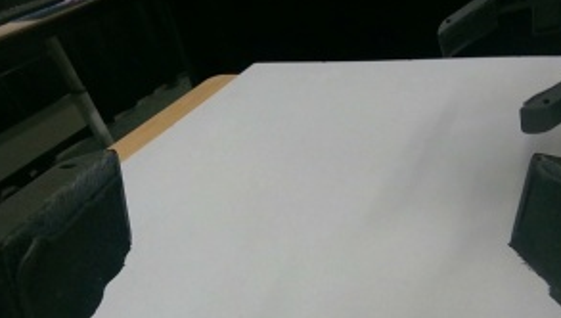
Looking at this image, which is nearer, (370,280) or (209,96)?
(370,280)

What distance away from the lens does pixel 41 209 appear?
6.8 cm

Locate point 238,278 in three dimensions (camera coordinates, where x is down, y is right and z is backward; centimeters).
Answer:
(8.6, -3.0, -29.3)

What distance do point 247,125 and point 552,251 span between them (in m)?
0.435

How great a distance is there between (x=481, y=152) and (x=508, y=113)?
2.76 inches

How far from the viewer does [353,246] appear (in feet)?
0.967

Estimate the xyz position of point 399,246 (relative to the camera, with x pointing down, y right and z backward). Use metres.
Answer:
(0.061, 0.082, -0.283)

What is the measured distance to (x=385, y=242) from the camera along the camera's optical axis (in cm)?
29.0

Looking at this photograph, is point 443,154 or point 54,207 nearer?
point 54,207

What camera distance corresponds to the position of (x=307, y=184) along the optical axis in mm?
372

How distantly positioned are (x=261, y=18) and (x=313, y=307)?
1.282 metres

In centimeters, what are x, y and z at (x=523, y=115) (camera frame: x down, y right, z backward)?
(-2.3, 12.8, -21.6)

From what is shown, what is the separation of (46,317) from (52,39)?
1.811 m

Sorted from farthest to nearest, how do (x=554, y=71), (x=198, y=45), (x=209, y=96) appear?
(x=198, y=45)
(x=209, y=96)
(x=554, y=71)

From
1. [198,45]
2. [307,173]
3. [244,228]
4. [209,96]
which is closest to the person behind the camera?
[244,228]

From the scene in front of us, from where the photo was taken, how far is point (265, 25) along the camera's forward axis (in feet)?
4.639

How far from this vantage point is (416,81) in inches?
19.49

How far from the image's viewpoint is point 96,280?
0.078m

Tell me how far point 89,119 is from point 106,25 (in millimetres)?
729

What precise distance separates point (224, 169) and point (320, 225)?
5.62 inches

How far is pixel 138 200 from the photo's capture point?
41.5 centimetres

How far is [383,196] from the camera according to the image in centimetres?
33.4
